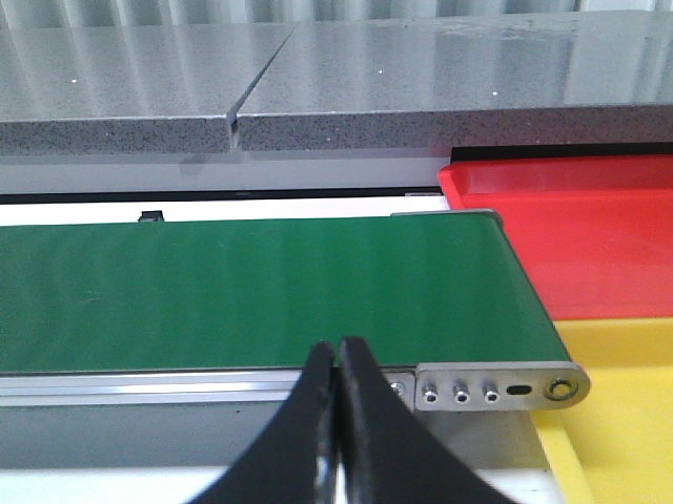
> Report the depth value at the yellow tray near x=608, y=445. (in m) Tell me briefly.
Depth: 0.285 m.
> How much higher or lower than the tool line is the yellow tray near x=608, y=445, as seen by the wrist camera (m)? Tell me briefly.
It's 0.135 m down.
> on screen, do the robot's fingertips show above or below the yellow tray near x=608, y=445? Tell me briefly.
The robot's fingertips appear above the yellow tray near x=608, y=445 in the image.
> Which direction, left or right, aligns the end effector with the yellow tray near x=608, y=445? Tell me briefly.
Easy: right.
